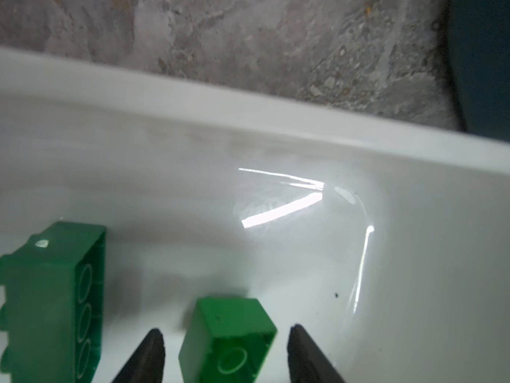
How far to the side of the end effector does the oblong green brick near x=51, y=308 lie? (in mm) Left by 53 millimetres
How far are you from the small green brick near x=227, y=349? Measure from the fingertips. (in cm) About 0.7 centimetres
